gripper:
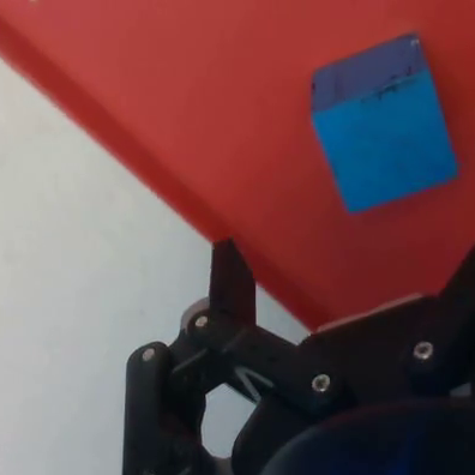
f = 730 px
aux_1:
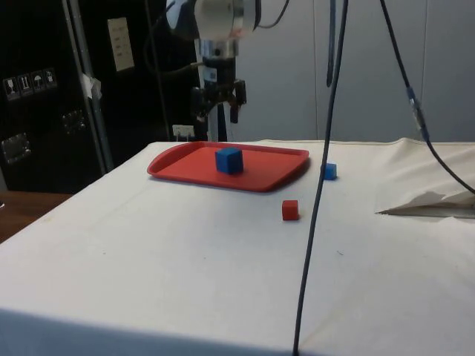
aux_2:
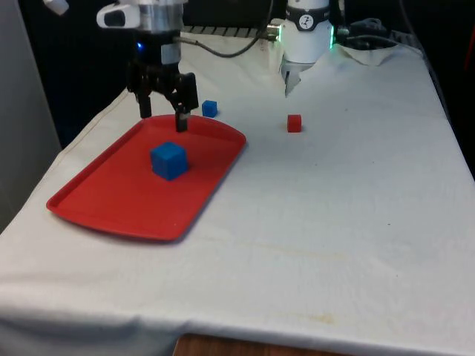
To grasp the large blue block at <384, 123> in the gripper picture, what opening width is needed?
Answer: Width-wise, the large blue block at <384, 123> in the gripper picture comes in at 1.9 in.
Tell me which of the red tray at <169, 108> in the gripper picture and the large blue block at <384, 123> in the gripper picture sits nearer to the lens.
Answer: Looking at the red tray at <169, 108> in the gripper picture and the large blue block at <384, 123> in the gripper picture, the camera sits closer to the large blue block.
